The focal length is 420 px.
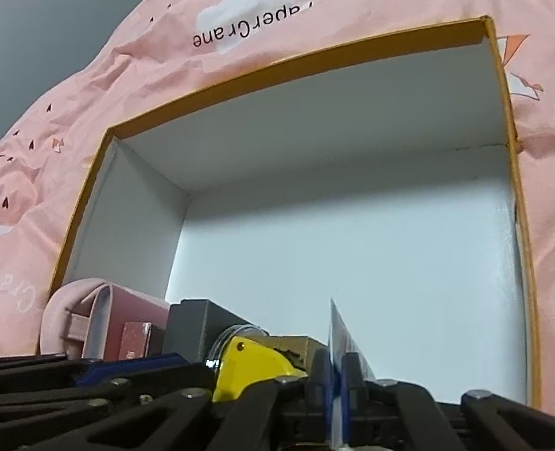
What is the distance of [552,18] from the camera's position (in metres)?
0.340

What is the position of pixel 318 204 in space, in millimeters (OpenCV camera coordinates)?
(32, -16, 333)

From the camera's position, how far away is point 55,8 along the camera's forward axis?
4.350ft

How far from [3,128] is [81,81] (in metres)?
0.925

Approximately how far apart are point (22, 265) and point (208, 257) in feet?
0.593

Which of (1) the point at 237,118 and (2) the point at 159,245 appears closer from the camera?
(1) the point at 237,118

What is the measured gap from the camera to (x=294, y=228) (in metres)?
0.335

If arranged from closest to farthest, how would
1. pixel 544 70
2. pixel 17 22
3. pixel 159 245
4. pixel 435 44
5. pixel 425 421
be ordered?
pixel 425 421 < pixel 435 44 < pixel 544 70 < pixel 159 245 < pixel 17 22

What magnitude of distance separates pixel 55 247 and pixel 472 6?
1.564ft

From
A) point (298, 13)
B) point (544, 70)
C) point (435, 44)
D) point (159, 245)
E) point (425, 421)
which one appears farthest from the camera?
point (298, 13)

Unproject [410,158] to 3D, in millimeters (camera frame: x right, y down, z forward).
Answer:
(98, -51, 308)

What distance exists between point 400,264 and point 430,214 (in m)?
0.042

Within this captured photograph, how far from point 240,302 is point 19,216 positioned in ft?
1.232

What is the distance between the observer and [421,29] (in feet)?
0.681

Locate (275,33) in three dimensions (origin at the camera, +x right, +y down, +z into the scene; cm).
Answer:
(-0.8, -22.7, 47.0)

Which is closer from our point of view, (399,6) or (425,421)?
(425,421)

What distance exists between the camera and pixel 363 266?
0.948ft

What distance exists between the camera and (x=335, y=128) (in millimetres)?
303

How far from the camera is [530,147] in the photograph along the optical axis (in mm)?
258

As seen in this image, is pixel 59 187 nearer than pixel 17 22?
Yes

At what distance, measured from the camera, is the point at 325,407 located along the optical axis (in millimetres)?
91

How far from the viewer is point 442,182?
0.286m

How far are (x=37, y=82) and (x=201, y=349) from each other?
150.6 cm
